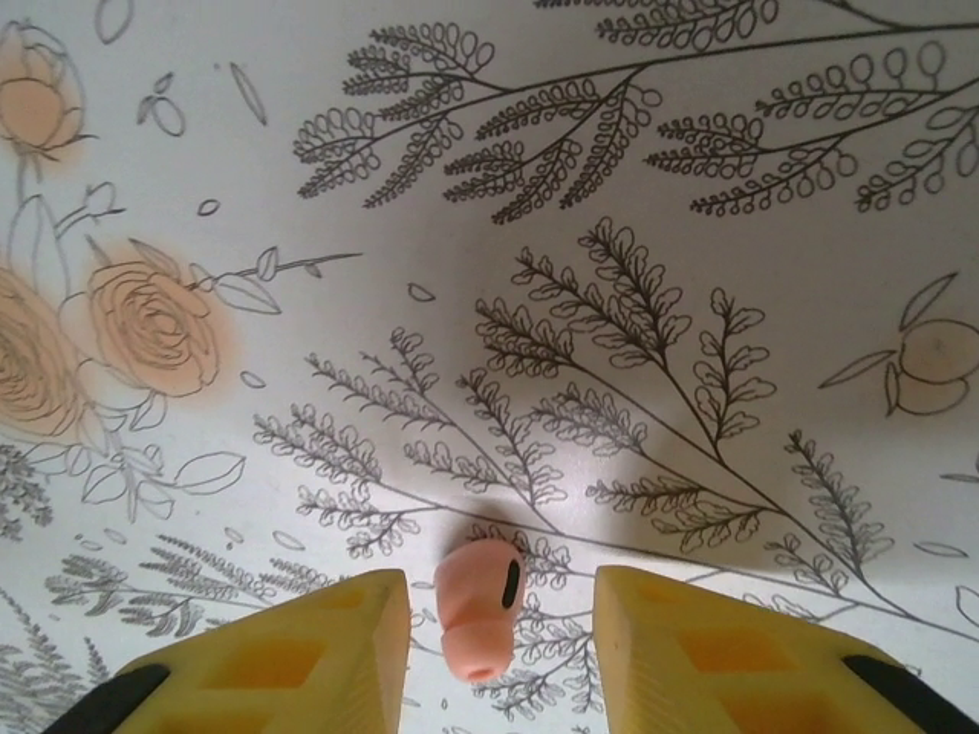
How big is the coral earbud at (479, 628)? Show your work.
Real size ≈ 2.3 cm
Edges: (479, 540), (479, 681)
Size in pixels = 681 − 540 = 141 px
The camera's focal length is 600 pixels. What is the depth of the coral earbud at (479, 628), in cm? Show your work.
Distance = focal length × real size / size in pixels = 600 × 2.3 / 141 = 9.8 cm
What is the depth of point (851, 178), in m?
0.068
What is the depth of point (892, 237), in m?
0.070
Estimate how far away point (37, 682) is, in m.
0.180
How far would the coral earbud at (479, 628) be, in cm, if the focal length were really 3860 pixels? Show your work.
Distance = focal length × real size / size in pixels = 3860 × 2.3 / 141 = 63.0 cm
